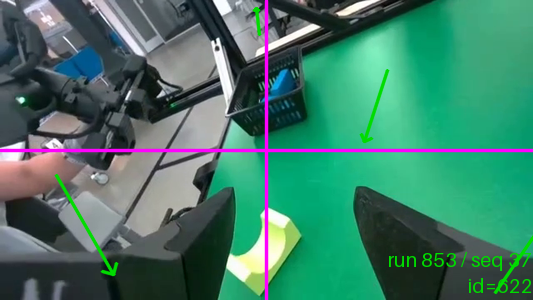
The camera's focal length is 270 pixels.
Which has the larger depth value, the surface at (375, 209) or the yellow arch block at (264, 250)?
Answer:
The yellow arch block at (264, 250).
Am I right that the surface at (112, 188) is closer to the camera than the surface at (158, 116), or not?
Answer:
No.
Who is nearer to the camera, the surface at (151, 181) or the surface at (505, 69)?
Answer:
The surface at (505, 69).
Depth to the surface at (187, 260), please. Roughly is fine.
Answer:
6 cm.
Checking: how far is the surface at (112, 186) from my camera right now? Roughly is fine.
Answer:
255 cm.
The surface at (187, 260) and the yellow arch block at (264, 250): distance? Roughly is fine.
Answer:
18 cm.
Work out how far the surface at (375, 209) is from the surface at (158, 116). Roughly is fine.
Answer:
65 cm.
